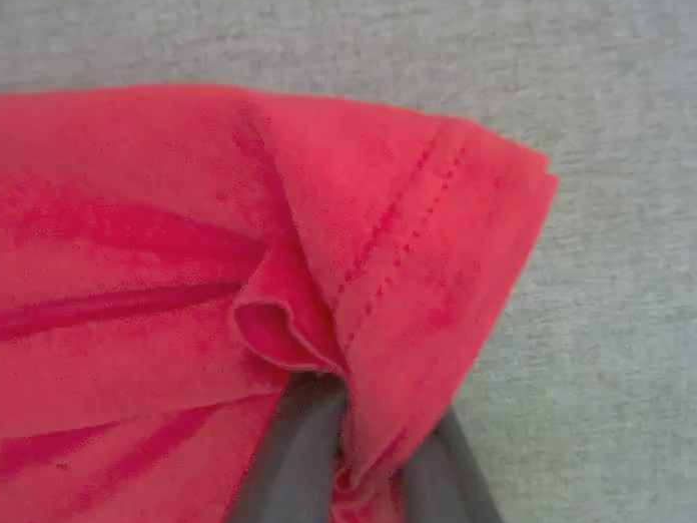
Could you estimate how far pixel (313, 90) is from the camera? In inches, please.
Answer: I'd estimate 3.9in.
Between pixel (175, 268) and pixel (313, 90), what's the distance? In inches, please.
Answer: Approximately 1.7in.
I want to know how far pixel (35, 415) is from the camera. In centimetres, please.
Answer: 10.1cm.
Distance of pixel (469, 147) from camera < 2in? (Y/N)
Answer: N.
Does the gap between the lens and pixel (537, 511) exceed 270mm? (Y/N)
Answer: N.
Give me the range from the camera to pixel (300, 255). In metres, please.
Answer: About 0.091m.
